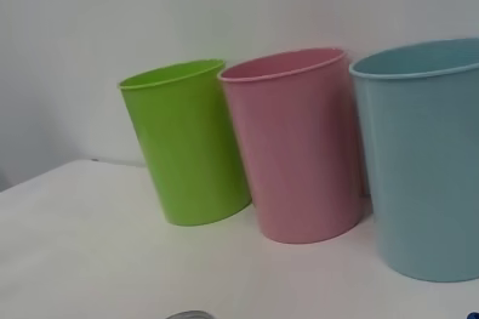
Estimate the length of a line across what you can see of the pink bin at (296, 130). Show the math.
Actual size ≈ 26.4 cm
Edges: (280, 54), (326, 237)
Size in the image = √((326 - 280)² + (237 - 54)²) = 189 px
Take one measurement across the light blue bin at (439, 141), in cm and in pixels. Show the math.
Actual size ≈ 26.6 cm
Edges: (434, 41), (443, 280)
Size in the image = √((443 - 434)² + (280 - 41)²) = 239 px
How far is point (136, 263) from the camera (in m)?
0.657
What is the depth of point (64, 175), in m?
1.093
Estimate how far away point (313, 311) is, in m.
0.497
